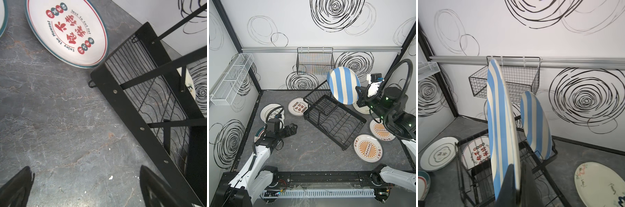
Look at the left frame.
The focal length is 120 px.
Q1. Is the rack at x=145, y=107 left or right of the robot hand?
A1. right

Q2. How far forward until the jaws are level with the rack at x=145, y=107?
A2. 23.0 centimetres

